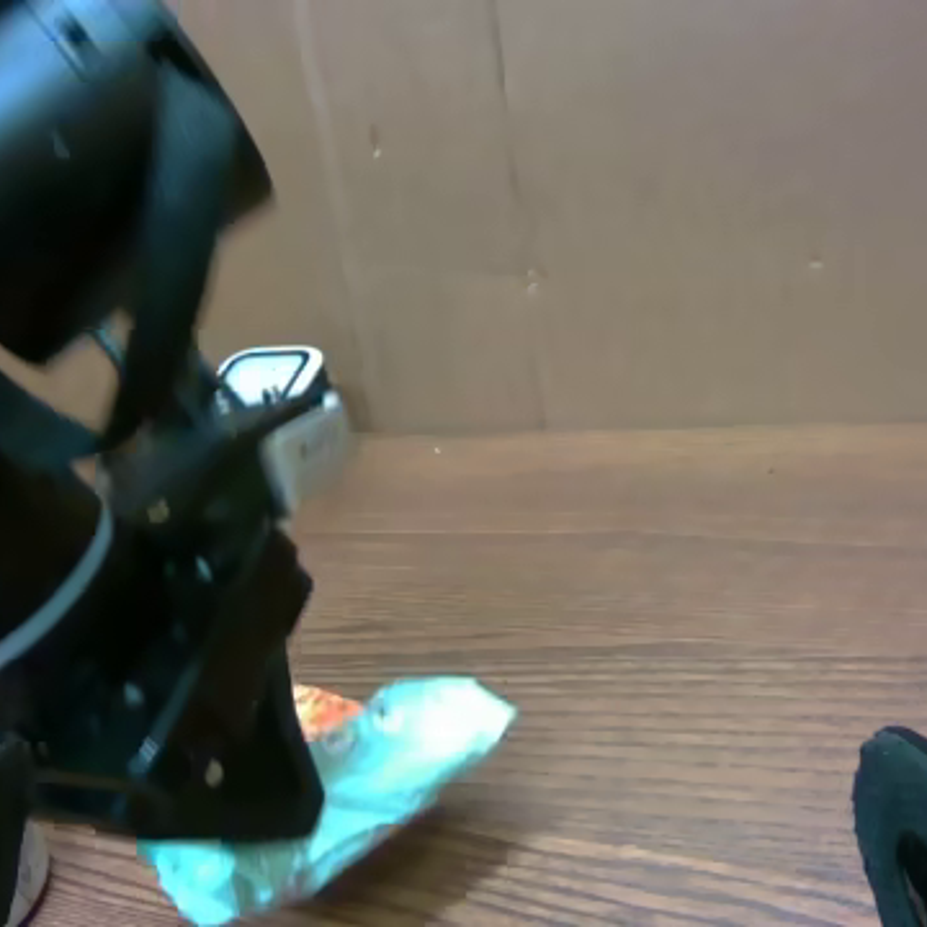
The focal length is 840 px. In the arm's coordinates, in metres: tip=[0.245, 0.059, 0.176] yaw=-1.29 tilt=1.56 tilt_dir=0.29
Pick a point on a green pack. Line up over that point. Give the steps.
Green pack: pixel (413, 735)
Where the gripper would land: below the picture
Offset right in the picture ≈ -0.037 m
Offset up in the picture ≈ 0.148 m
Picture right, in the arm's axes = (cos(yaw), sin(yaw)) = (cos(-1.29), sin(-1.29)) = (0.277, -0.961)
Picture up, in the arm's axes = (-sin(yaw), cos(yaw)) = (0.961, 0.277)
Move = offset right × picture right + offset up × picture up = -0.037 × (0.277, -0.961) + 0.148 × (0.961, 0.277) = (0.132, 0.077) m
Goal = tip + move = (0.245, 0.059) + (0.132, 0.077) = (0.377, 0.136) m
Length of the move = √(0.132² + 0.077²) = 0.153 m
Lined up already (within 0.02 m)? 0.153 ≥ 0.02, so no
